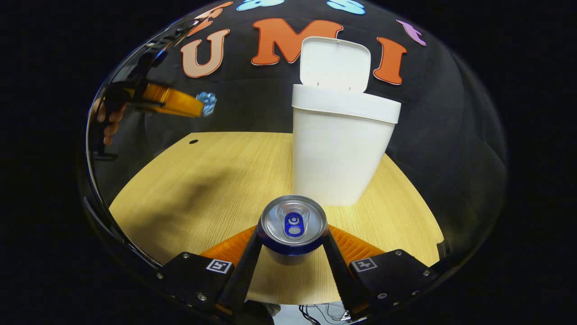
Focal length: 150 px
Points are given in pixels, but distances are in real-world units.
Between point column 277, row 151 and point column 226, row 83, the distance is 419 mm.
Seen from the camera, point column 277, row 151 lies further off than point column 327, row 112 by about 337 mm.
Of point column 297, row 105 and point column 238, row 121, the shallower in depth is point column 297, row 105.
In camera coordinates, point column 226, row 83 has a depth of 487 mm.
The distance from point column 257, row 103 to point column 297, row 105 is 456 mm.
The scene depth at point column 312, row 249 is 102 mm.
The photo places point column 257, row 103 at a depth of 567 mm.
